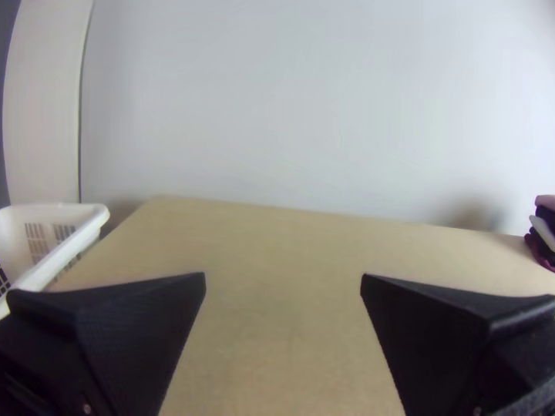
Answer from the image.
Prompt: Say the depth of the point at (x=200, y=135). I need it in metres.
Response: 0.623 metres, roughly.

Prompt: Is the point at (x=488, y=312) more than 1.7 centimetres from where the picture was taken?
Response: Yes.

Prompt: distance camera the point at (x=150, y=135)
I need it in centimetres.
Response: That's 61.9 centimetres.

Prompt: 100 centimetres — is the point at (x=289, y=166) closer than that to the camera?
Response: Yes.

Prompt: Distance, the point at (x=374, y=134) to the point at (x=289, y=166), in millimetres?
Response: roughly 230 millimetres

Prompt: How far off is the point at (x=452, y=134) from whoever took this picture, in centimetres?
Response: Somewhere near 60.7 centimetres.

